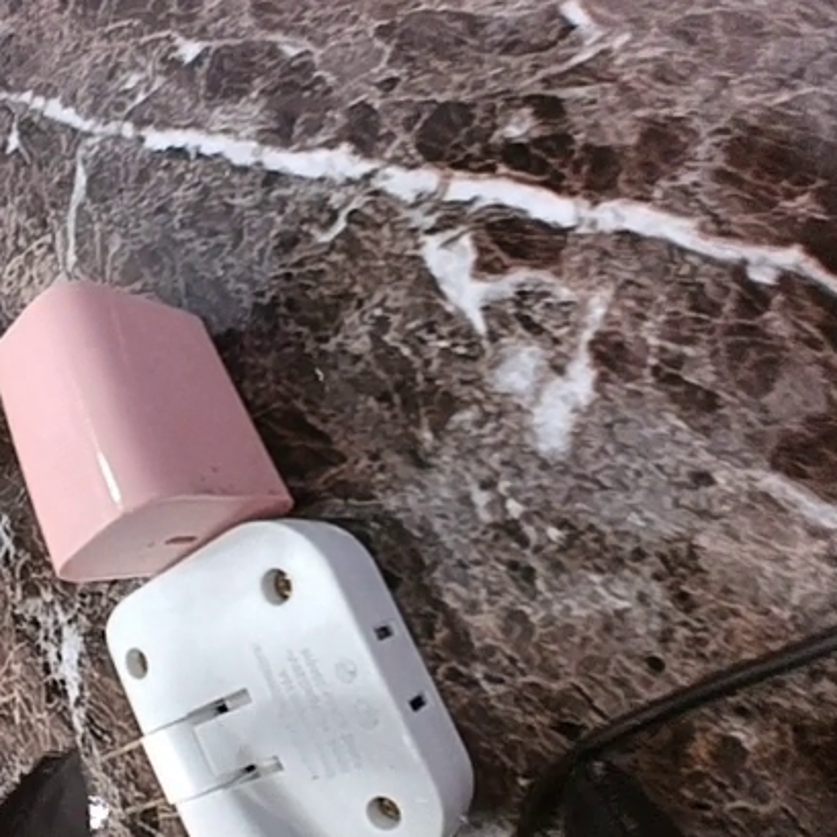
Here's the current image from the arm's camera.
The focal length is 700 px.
If the image were wrongly displayed as its mirror image, which way would one look from the white plug to find the small pink cube-shaped socket block seen at (140,451), right or left?

Right

After swapping the small pink cube-shaped socket block seen at (140,451) with the white plug, is the white plug on the left or right side of the small pink cube-shaped socket block seen at (140,451), as seen by the camera?

Left

If a printer prints this photo starting from its top edge, which of the white plug or the small pink cube-shaped socket block seen at (140,451) gets printed first?

The small pink cube-shaped socket block

